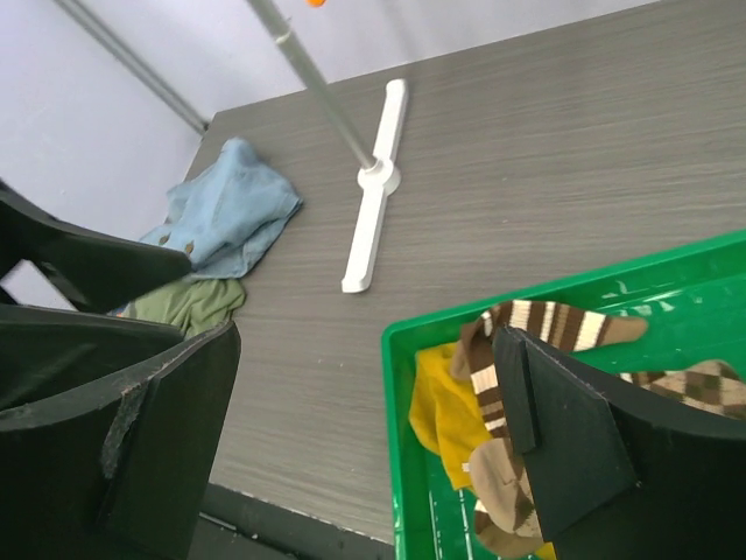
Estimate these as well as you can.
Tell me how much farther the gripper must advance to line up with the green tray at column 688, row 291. 18.5 cm
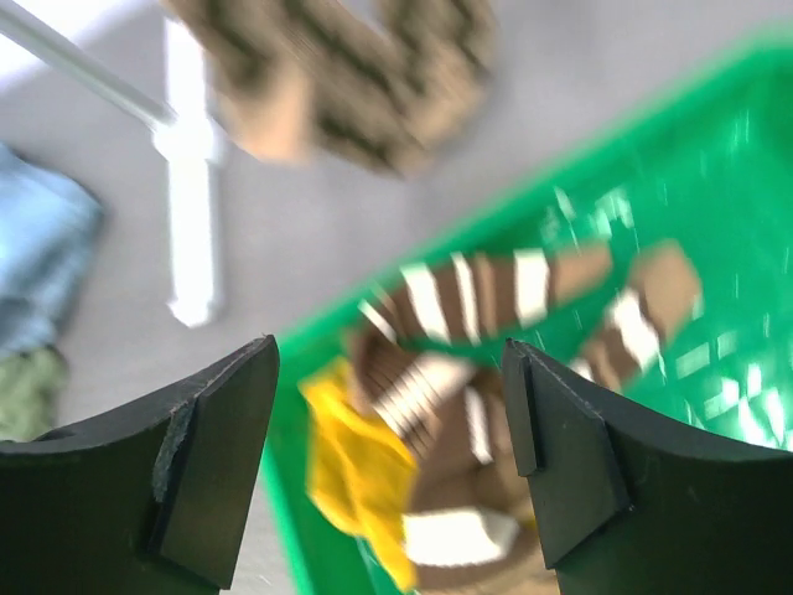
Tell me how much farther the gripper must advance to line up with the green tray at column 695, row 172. 16.5 cm
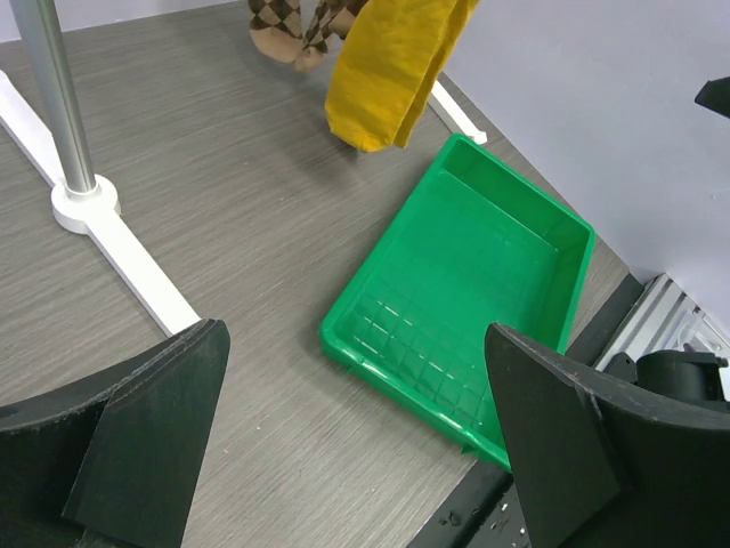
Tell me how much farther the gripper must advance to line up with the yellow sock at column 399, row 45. 30.5 cm
